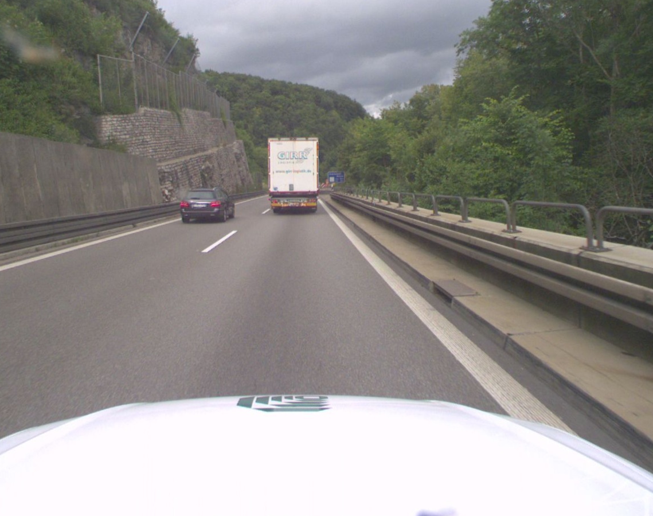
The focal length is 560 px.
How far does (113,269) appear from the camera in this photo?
33.3 feet

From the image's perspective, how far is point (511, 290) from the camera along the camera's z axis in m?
7.12

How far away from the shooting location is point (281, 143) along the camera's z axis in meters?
27.0

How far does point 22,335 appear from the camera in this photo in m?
5.69

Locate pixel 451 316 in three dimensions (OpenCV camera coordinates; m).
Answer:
(1.38, 0.62, 6.58)

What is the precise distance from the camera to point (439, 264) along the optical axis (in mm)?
9596

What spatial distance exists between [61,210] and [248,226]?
6752mm

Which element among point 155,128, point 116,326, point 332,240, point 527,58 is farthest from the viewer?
point 527,58

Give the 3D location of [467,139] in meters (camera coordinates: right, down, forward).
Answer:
(7.33, -6.25, 29.68)

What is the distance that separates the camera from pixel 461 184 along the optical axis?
24.5 metres

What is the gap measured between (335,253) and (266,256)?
4.89 feet

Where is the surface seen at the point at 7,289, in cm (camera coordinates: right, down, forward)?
(-490, 47, 824)

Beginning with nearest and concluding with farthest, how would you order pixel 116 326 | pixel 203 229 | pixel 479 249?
pixel 116 326, pixel 479 249, pixel 203 229

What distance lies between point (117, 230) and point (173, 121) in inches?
826

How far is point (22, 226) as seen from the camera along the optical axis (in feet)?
42.6

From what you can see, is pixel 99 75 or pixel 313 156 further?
pixel 99 75

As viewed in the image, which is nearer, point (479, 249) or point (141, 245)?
point (479, 249)

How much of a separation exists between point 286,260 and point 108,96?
71.9 feet

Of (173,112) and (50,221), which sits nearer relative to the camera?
(50,221)

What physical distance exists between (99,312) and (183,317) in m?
1.07

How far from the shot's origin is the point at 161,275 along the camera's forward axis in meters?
9.55

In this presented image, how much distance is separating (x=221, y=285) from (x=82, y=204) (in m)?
11.7

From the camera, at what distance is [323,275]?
947cm
